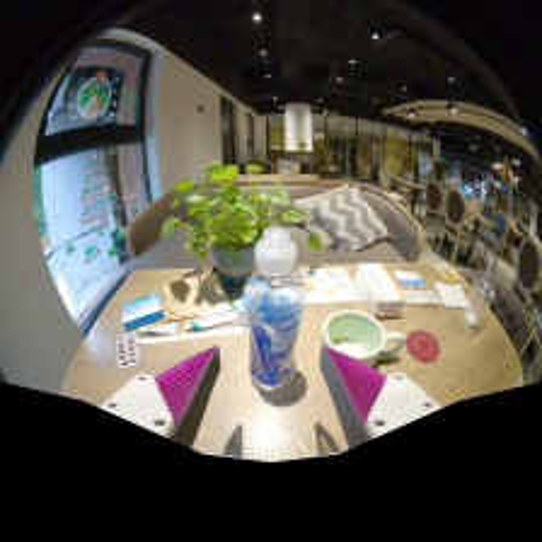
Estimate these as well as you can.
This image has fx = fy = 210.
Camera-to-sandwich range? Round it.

no sandwich in this image

Where in the image can you see a bottle?

(274,310)

Which is farther away in this picture, the can or the point at (269,238)?

no can visible

what's the gap in depth from the green bowl at (356,335) to the point at (412,301)
Round it.

approximately 11 cm

What is the distance between the camera and the potted plant? Round it.

approximately 43 cm

For this image, determine the depth of the point at (175,301). Round it.

approximately 44 cm

Between the point at (388,231) and the point at (439,260), what's closest to the camera?

the point at (388,231)

